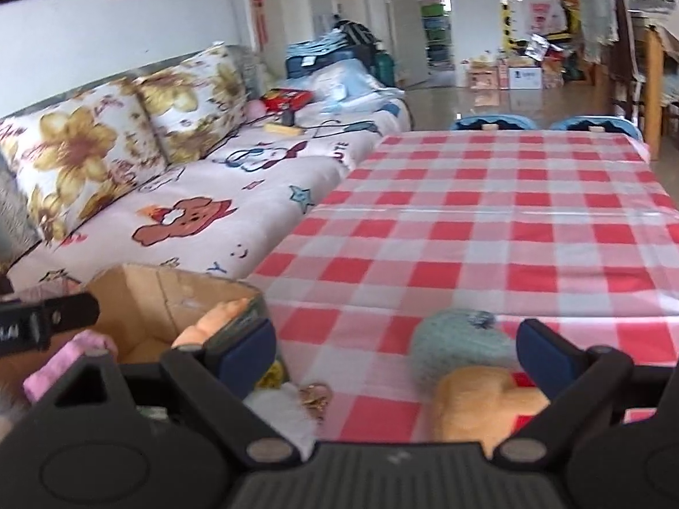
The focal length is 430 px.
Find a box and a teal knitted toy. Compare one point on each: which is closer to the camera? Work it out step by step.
Box: at (170, 298), depth ≈ 36.0 cm
Teal knitted toy: at (458, 341), depth ≈ 30.2 cm
Depths: 30.2 < 36.0
Closer: teal knitted toy
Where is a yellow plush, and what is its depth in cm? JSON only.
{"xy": [481, 402], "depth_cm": 22.9}
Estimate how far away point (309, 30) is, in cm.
278.9
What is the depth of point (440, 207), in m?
0.629
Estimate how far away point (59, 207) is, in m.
0.827
